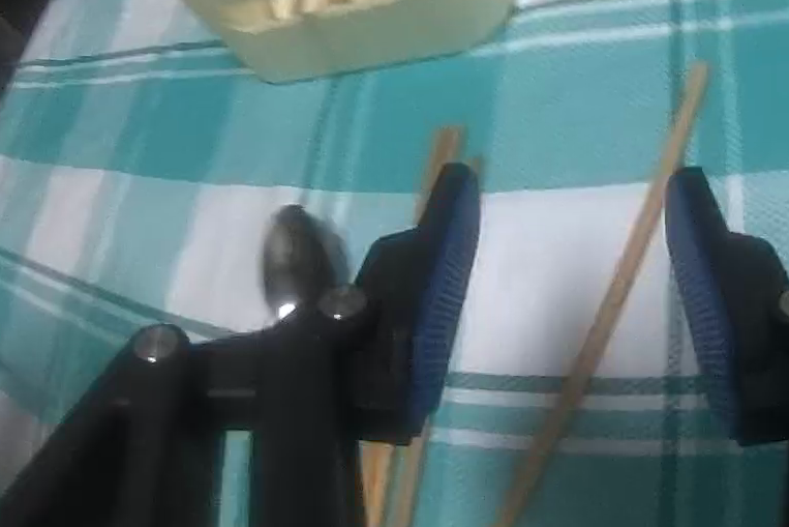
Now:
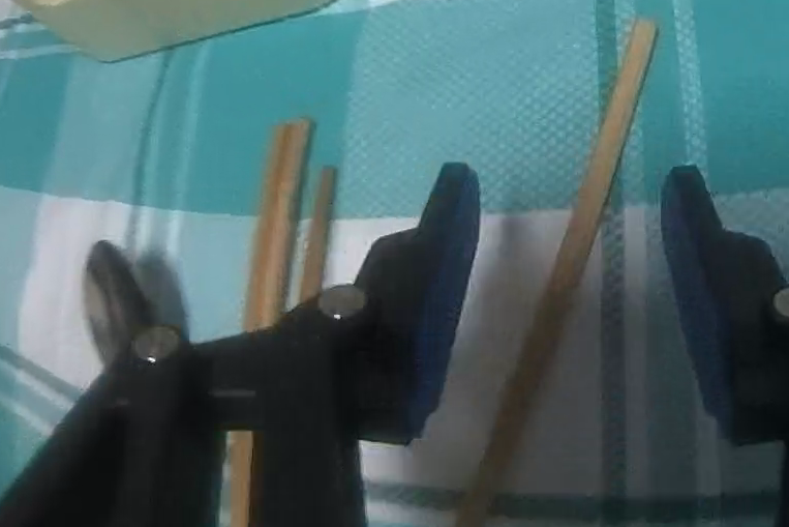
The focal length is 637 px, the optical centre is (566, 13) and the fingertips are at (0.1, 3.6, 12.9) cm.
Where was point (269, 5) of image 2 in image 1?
[428, 46]
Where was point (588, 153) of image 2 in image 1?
[659, 155]
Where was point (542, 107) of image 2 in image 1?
[628, 122]
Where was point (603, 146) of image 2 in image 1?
[669, 151]
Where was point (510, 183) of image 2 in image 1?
[603, 174]
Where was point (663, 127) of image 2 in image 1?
[712, 139]
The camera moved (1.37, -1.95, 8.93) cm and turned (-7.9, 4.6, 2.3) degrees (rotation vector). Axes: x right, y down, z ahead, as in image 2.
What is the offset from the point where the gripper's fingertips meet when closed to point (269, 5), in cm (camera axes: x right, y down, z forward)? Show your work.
Same point in image 1: (428, 46)
Lens distortion: too large to triangulate
Estimated depth ≈ 20.3 cm
Right of the camera ≈ -10.3 cm
Down from the camera ≈ -0.3 cm
Offset = (right, down, depth) - fingertips = (-10.3, -0.3, 20.3) - (0.1, 3.6, 12.9) = (-10.4, -3.9, 7.4) cm
Is that point where the fingertips would close? no
